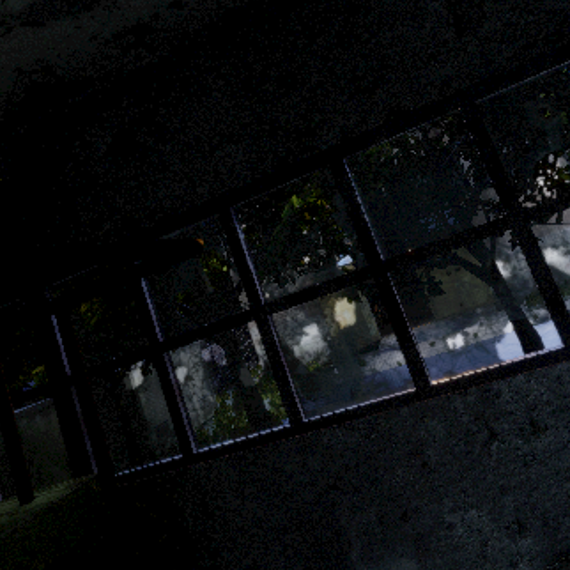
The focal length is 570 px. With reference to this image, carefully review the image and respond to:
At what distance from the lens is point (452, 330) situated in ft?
84.7

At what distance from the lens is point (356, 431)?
5.64 m

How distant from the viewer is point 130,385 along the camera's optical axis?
2222 centimetres

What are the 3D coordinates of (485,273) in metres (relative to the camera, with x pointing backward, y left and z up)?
(-10.79, -3.77, 0.30)

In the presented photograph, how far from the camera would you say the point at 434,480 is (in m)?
5.45

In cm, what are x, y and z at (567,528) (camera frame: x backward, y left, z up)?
(-512, -232, -193)

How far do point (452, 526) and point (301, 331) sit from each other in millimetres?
24532

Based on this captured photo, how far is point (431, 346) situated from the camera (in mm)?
23952

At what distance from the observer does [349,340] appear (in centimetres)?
2750

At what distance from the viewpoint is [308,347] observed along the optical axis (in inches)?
1179

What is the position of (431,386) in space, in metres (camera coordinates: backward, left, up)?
(-5.39, -1.32, -0.87)

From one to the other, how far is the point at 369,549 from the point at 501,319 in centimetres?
2031

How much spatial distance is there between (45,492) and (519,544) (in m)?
4.15

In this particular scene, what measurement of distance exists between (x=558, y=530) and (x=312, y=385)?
18.1 meters

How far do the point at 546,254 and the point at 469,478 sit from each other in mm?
22848

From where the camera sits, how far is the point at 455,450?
5.35 meters

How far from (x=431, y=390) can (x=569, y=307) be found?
18.7 metres

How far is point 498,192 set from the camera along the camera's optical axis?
196 inches
